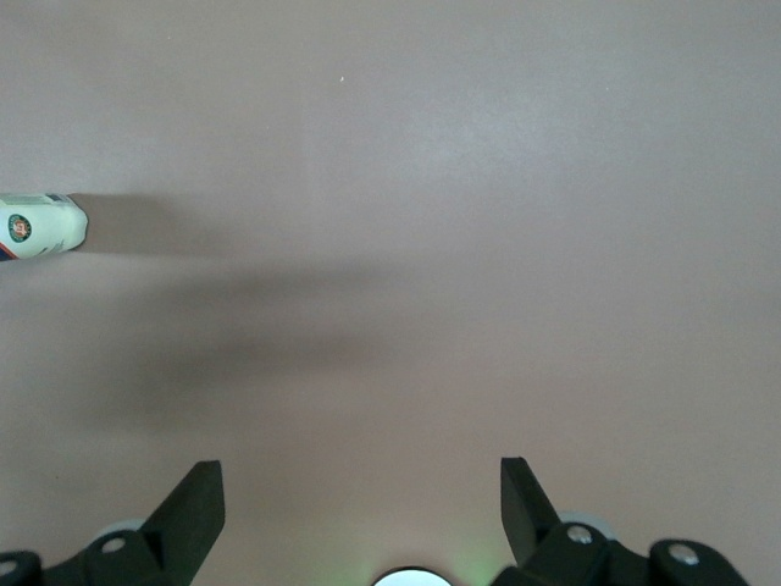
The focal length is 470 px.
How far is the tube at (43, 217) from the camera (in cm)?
55.0
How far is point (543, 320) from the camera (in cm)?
61.6
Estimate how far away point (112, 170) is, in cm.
59.0
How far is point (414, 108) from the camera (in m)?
0.566
